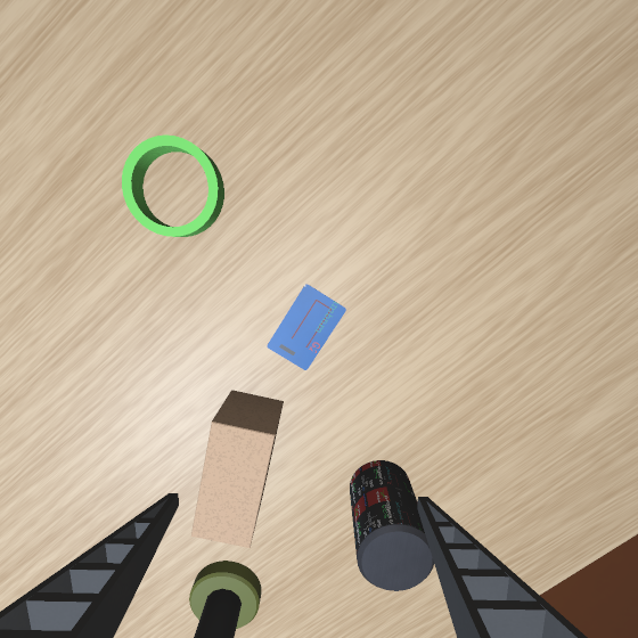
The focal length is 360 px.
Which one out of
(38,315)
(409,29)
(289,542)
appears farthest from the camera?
(289,542)

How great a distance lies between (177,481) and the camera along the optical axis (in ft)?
1.475

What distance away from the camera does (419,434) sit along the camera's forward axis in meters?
0.433

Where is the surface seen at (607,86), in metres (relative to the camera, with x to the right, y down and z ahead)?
(0.283, -0.228, 0.355)

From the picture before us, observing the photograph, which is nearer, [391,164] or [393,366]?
[391,164]

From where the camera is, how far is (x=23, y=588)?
0.485m

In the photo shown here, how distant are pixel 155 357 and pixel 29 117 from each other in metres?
0.274

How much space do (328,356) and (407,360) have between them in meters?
0.090

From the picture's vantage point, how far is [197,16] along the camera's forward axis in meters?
0.348

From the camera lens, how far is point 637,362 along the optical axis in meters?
0.411

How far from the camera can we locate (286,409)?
0.428m

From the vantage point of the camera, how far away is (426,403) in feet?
1.393

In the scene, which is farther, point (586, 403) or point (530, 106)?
point (586, 403)

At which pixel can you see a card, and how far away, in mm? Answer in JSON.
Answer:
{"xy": [307, 327], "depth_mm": 407}

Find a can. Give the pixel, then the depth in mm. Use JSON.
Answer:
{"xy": [389, 528], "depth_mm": 335}

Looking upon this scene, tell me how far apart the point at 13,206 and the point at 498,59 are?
1.697 ft

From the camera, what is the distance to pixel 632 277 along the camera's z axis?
0.392 metres

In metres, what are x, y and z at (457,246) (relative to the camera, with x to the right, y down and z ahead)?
(0.148, -0.077, 0.388)

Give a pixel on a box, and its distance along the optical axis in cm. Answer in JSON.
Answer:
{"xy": [236, 468], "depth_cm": 35.7}

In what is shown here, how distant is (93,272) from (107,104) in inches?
6.77
